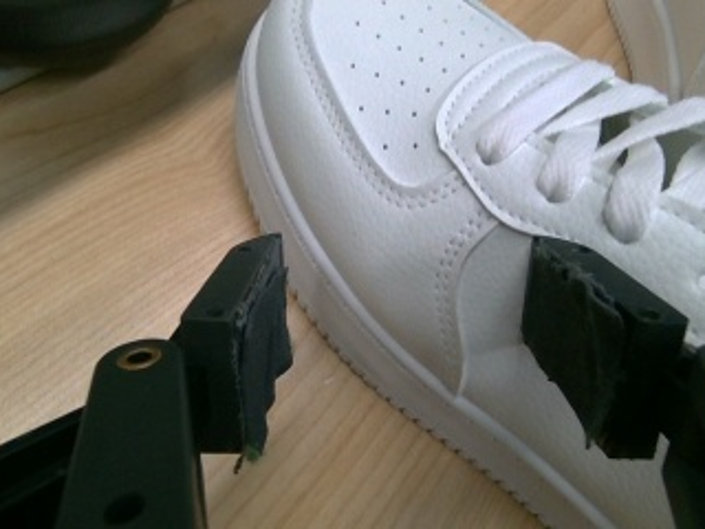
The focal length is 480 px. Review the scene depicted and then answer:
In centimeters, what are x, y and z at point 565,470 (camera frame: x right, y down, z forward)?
(4.6, 4.5, 10.3)

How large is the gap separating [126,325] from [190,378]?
7.9 cm

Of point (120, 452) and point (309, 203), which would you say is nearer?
point (120, 452)

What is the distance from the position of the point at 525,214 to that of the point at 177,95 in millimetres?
135

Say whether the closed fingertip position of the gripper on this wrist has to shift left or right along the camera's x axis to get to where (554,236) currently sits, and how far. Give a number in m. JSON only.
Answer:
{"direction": "right", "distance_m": 0.029}

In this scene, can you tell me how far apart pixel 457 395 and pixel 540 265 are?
4.8 centimetres

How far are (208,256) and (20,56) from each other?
7.8 cm

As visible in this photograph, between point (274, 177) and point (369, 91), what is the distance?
3.6 centimetres

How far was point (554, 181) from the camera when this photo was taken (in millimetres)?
100

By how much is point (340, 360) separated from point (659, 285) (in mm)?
91

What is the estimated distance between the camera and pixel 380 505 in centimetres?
13.6

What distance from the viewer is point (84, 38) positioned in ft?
0.461

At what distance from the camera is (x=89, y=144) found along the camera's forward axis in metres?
0.160

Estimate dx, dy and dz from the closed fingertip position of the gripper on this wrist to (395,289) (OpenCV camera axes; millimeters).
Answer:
(-1, 4, 8)

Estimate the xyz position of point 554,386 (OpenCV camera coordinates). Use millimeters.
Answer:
(40, 24, 94)

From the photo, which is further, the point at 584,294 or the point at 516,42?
the point at 516,42

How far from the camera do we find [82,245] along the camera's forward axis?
14.6 centimetres

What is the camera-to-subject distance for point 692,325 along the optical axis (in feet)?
0.284

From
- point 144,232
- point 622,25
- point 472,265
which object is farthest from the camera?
point 622,25

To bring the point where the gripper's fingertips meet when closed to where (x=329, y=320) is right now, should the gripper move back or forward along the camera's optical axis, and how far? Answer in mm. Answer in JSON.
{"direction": "forward", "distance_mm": 30}

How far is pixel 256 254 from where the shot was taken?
94mm

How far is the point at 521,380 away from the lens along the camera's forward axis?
97mm

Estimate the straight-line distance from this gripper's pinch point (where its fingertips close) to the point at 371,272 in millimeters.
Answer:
12

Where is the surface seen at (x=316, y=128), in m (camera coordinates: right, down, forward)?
(-0.010, -0.036, 0.127)

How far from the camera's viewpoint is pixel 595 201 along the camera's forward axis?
0.096 m

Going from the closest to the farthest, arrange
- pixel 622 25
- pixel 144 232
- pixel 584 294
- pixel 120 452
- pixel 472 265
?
pixel 120 452, pixel 584 294, pixel 472 265, pixel 144 232, pixel 622 25

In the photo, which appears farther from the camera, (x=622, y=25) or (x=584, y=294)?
(x=622, y=25)
